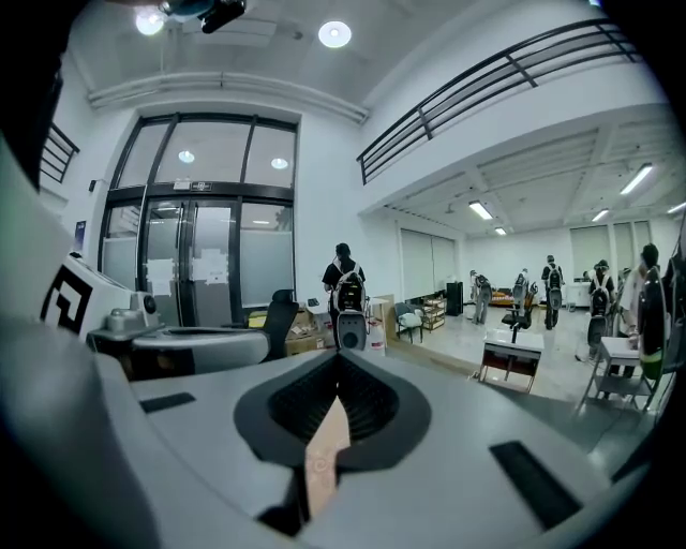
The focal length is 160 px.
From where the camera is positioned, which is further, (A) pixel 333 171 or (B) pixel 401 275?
(B) pixel 401 275

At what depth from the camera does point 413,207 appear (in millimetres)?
3411

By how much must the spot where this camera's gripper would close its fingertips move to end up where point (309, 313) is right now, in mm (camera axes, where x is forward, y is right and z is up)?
(2153, -449, -572)

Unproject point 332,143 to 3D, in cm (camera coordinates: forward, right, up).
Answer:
(291.2, -17.2, 268.7)

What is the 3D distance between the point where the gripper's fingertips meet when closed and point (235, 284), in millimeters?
2788

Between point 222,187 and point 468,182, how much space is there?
4149 mm

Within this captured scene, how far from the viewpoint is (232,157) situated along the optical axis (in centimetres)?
228.5

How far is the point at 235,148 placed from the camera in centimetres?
230.4

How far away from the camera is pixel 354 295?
169.5 cm

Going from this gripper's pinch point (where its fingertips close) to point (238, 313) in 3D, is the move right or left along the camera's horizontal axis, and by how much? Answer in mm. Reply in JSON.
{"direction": "left", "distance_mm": 1635}

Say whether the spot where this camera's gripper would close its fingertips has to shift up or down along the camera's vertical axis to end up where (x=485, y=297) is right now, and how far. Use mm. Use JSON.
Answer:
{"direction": "down", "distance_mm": 671}

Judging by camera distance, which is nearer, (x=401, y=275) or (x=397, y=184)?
(x=397, y=184)

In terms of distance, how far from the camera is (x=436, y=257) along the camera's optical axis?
4754mm

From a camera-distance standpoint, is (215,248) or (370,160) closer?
(215,248)

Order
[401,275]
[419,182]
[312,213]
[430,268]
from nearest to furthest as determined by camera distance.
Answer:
[419,182], [312,213], [401,275], [430,268]

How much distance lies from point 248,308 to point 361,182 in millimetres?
3263

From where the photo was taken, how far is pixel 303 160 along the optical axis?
2.605 meters

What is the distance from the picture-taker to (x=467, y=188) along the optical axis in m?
2.280

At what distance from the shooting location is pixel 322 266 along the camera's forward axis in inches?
107.75

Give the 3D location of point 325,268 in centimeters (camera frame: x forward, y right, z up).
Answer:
(276.4, -26.9, 2.7)

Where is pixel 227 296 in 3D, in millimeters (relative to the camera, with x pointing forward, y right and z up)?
(2269, -1809, -421)

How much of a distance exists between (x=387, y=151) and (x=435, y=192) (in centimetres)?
116.4

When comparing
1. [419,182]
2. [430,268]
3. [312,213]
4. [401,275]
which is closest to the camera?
[419,182]

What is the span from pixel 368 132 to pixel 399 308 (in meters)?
3.977

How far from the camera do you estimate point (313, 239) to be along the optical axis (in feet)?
8.785

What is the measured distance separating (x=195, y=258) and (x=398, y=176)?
3.384m

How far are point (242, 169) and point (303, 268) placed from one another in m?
2.134
